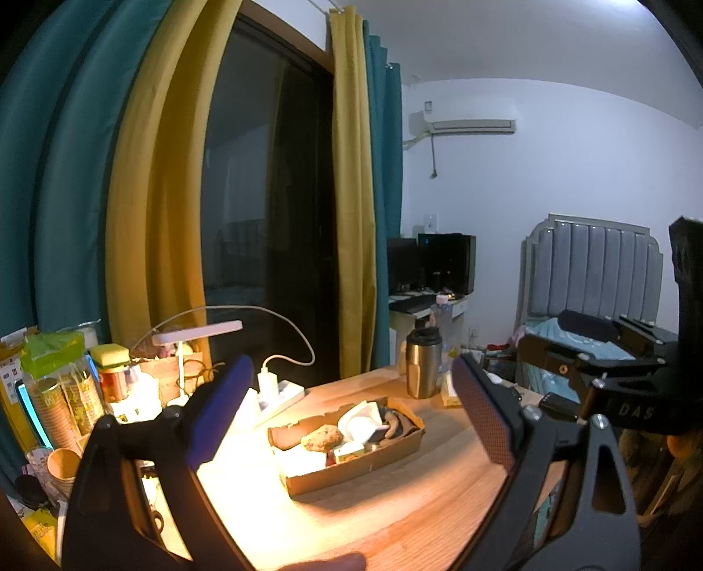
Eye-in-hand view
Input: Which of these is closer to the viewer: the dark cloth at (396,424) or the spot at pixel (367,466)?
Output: That would be the spot at pixel (367,466).
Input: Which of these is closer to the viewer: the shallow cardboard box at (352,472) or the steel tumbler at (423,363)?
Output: That would be the shallow cardboard box.
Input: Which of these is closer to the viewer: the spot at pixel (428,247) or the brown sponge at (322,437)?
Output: That would be the brown sponge at (322,437).
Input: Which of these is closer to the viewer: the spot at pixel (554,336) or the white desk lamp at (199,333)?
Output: That would be the white desk lamp at (199,333).
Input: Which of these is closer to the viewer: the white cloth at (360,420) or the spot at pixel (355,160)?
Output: That would be the white cloth at (360,420).
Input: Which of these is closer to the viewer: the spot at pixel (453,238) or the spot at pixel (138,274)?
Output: That would be the spot at pixel (138,274).
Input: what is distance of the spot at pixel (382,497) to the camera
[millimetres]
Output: About 324 mm.
